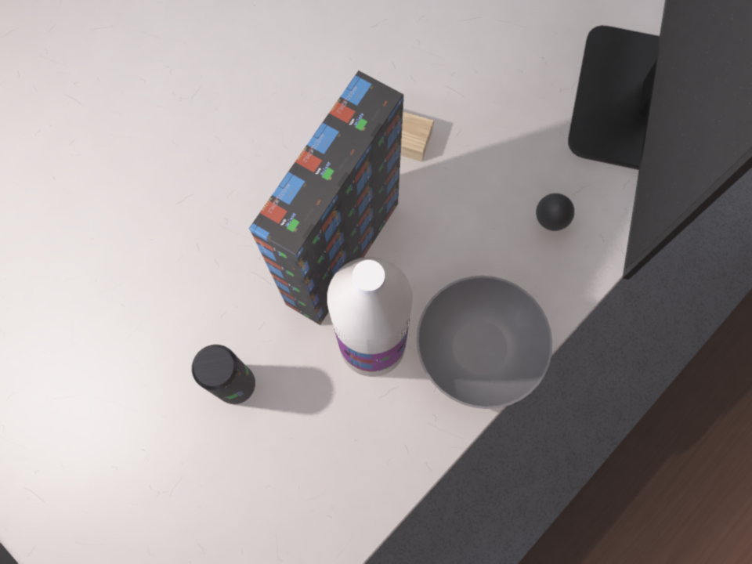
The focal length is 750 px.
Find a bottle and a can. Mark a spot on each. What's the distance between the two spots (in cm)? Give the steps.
Bottle: at (370, 314), depth ≈ 73.7 cm
Can: at (223, 374), depth ≈ 85.4 cm
Gap across the image ≈ 18.3 cm
Depth gap = 85.4 - 73.7 = 11.7 cm
Straight-line distance = sqrt(gap across the image^2 + depth gap^2) = sqrt(18.3^2 + 11.7^2) = 21.7 cm
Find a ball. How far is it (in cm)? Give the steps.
Pixel: (554, 211)
Edge pixels: (538, 203), (572, 220)
Size in pixels = sqrt((572 - 538)^2 + (220 - 203)^2) = 38 px
Actual size ≈ 4.9 cm
Distance = focal length * actual size / size in pixels = 750 * 4.9 / 38 = 96.7 cm
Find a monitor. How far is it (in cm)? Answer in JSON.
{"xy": [680, 114], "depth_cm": 82.6}
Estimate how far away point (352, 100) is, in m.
0.77
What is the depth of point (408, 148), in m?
1.05
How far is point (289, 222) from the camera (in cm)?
73.3
